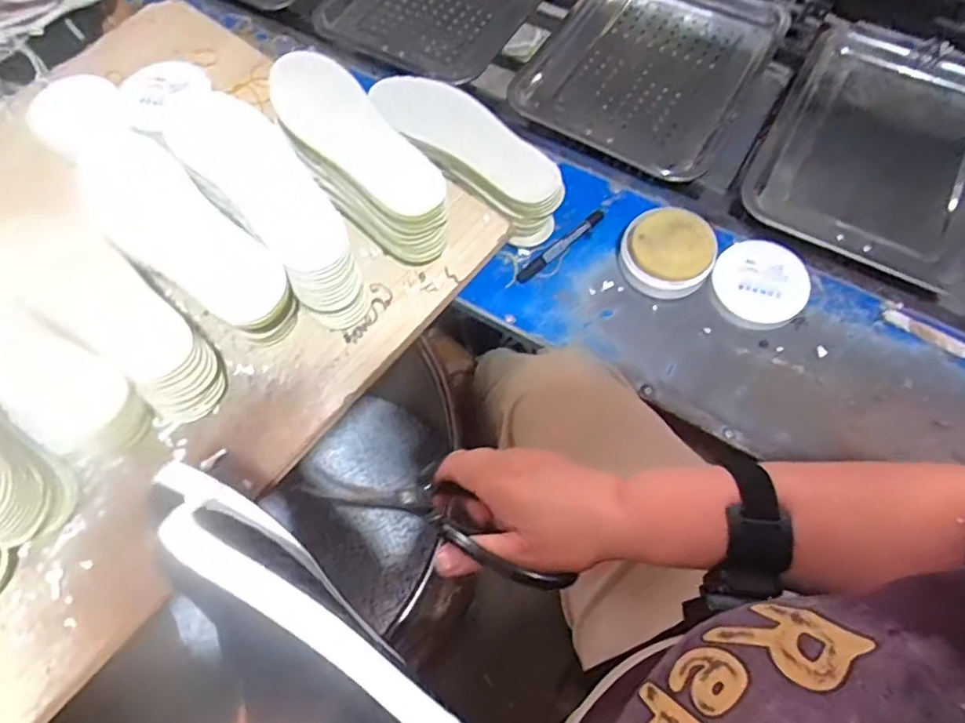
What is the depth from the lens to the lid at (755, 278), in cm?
67.9
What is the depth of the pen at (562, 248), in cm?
72.0
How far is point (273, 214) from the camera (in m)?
0.57
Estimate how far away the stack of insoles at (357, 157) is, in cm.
64.9
